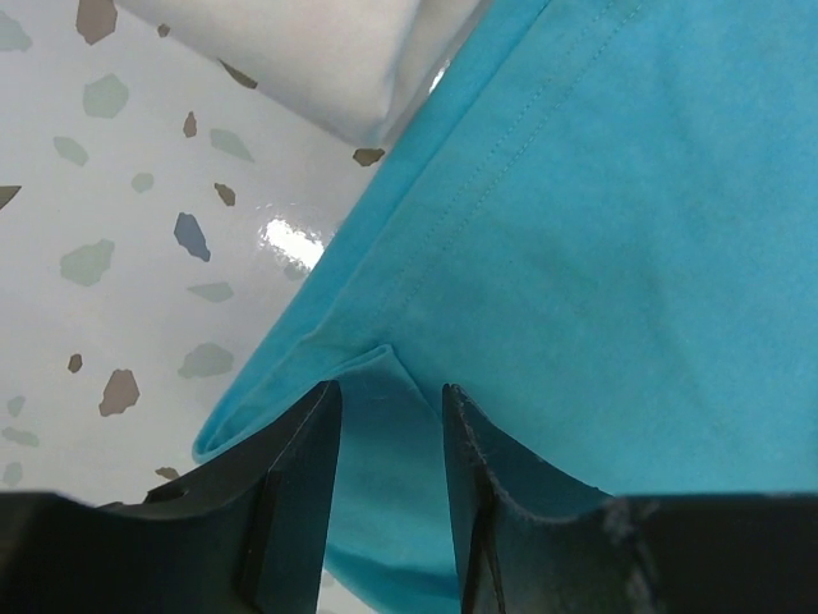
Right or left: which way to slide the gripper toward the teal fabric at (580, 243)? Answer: That's right.
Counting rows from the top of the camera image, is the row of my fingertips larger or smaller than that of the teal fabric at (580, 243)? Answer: The row number is larger for the fingertips.
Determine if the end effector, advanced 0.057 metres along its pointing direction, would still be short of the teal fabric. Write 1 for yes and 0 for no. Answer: 0
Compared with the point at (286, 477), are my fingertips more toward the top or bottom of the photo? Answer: The fingertips are nearer the top of the photo than the point at (286, 477).
